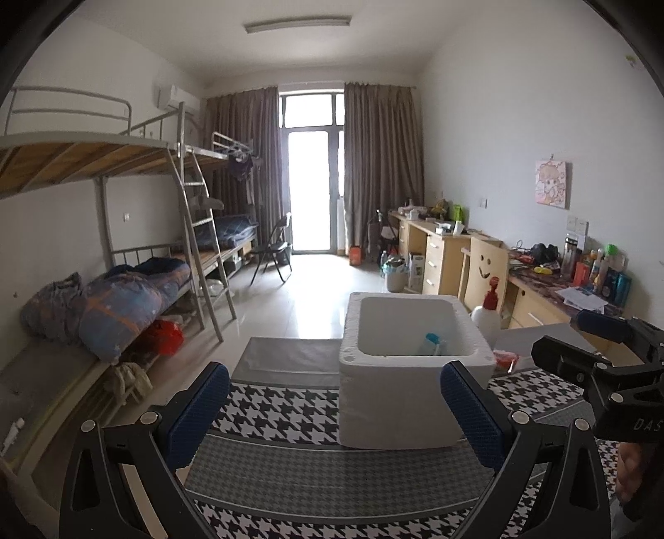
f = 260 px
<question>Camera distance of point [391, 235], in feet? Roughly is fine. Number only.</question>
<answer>10</answer>
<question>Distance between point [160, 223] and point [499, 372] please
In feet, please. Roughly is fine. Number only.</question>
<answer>11</answer>
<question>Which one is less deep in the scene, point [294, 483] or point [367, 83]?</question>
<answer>point [294, 483]</answer>
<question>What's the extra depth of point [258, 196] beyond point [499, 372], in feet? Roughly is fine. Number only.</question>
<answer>10</answer>
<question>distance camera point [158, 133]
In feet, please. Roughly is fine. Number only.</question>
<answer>7</answer>
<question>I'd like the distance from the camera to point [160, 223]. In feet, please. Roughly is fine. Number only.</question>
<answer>8</answer>
